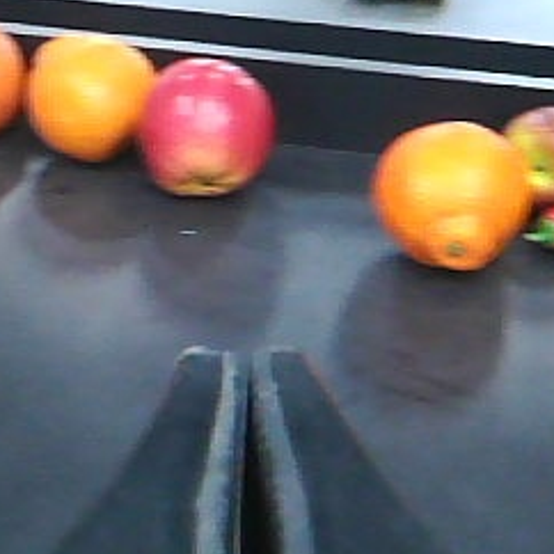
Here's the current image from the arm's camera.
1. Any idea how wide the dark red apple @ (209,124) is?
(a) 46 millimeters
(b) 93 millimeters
b
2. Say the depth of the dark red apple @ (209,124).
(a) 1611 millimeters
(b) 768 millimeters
b
